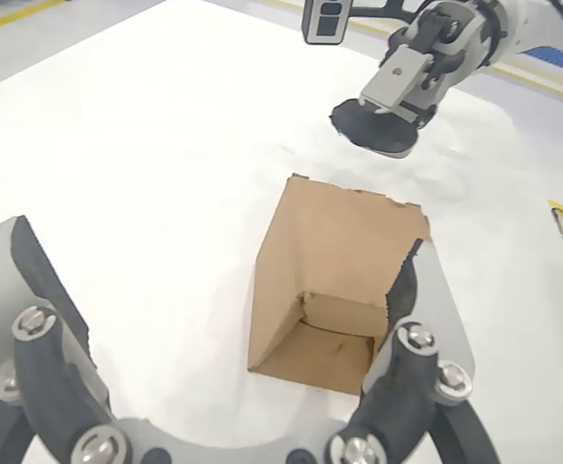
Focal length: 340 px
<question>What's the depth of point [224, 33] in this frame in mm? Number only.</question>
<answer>505</answer>
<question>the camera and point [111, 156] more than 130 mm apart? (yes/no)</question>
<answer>Yes</answer>
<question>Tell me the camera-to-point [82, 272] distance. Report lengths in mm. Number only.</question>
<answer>203</answer>
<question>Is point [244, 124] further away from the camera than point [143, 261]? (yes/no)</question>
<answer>Yes</answer>
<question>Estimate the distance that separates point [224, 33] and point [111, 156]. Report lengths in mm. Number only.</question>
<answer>335</answer>
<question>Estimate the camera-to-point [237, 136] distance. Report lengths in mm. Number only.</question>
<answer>344</answer>
